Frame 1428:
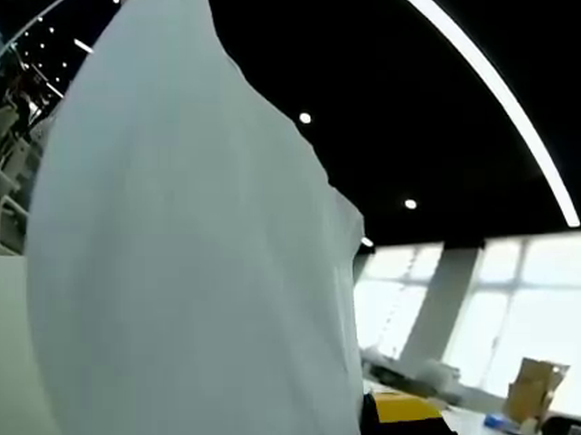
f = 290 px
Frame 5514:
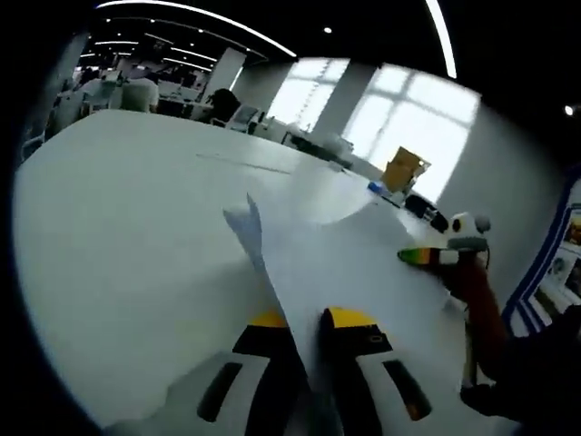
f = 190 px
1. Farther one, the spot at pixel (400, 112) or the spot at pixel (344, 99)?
spot at pixel (344, 99)
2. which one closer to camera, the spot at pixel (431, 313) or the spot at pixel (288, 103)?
spot at pixel (431, 313)
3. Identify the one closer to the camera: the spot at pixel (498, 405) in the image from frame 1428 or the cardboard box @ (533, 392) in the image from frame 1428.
cardboard box @ (533, 392) in the image from frame 1428
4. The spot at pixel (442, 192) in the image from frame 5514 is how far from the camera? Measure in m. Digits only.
1.91
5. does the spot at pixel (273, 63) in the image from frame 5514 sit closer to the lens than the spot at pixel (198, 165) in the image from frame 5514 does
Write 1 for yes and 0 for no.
0
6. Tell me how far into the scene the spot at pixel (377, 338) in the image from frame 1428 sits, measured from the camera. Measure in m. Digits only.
3.66
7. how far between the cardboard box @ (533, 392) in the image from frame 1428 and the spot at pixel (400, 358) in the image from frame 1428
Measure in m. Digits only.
2.24
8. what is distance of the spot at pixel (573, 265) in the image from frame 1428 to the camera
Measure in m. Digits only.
1.66
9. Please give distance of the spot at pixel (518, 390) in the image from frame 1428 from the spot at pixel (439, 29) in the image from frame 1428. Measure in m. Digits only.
2.17
